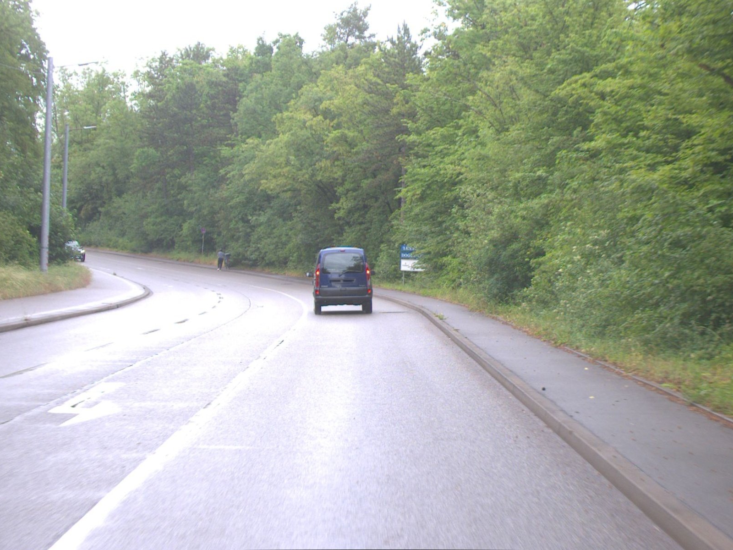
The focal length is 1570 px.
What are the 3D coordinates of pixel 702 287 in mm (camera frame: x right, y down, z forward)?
(4372, 163, 20411)

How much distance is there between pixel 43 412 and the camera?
50.3 ft

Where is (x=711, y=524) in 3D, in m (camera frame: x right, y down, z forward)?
(1.82, 1.30, 8.27)

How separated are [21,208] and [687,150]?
41520mm

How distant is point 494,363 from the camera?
22054mm

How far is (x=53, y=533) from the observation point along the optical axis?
847 centimetres

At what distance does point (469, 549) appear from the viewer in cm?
816

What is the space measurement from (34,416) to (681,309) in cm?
1035

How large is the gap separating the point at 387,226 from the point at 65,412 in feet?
210

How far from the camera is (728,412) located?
13.8m

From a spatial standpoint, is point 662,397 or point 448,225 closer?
point 662,397

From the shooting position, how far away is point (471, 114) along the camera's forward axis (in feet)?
206

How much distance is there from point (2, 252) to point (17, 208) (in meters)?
12.6

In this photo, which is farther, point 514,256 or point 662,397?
point 514,256

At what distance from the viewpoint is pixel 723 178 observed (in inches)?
916

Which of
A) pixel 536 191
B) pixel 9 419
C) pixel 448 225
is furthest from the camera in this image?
pixel 448 225

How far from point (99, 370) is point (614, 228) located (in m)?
10.2

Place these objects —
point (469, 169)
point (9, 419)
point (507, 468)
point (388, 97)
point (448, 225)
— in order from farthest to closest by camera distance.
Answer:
point (388, 97) > point (448, 225) > point (469, 169) > point (9, 419) > point (507, 468)

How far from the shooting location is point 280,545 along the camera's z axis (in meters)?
8.26

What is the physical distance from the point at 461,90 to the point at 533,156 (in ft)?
69.0

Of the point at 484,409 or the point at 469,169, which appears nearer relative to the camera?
the point at 484,409

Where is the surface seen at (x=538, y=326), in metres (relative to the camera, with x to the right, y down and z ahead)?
(3.39, 1.00, 31.00)

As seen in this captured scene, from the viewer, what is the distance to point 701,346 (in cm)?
1992
